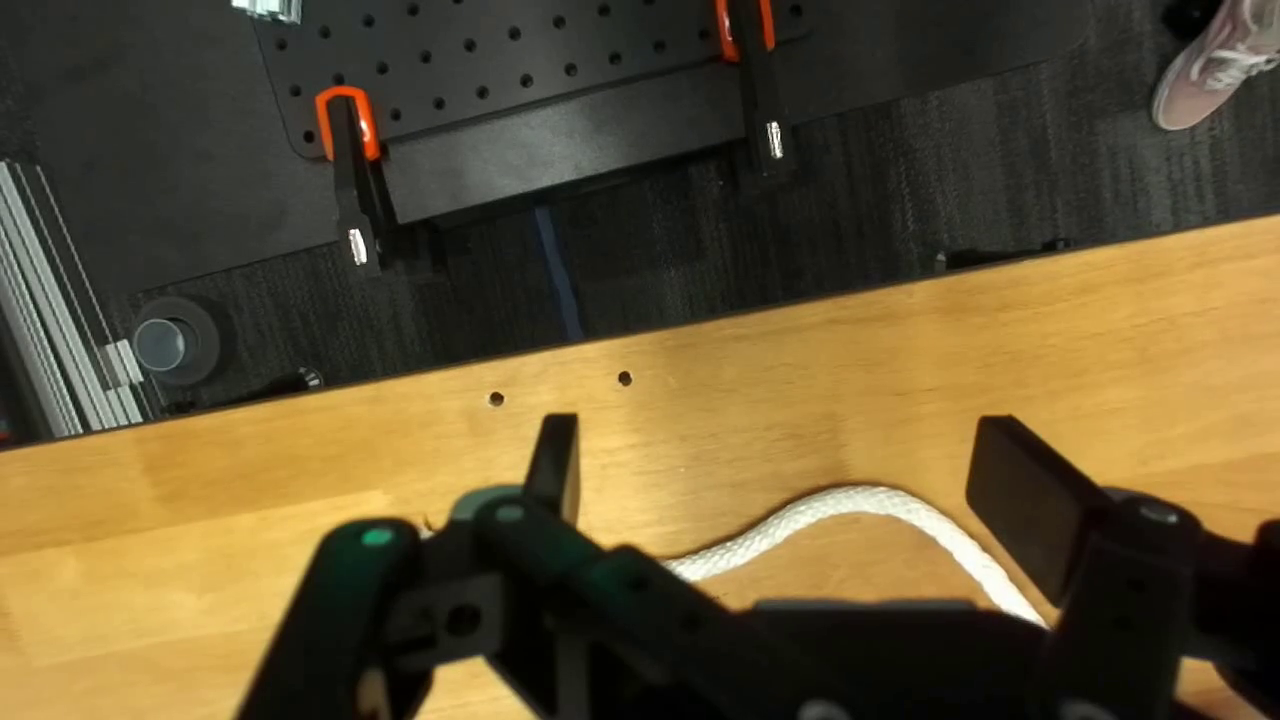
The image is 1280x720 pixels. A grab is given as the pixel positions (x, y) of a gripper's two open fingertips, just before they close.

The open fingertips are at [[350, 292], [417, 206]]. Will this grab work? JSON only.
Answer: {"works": true}

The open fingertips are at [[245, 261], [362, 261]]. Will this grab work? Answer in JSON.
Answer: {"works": false, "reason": "finger_hits_object"}

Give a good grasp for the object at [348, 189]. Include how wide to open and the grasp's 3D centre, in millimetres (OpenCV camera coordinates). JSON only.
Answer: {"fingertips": [[328, 194], [393, 179]], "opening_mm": 40, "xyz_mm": [-166, -104, 430]}

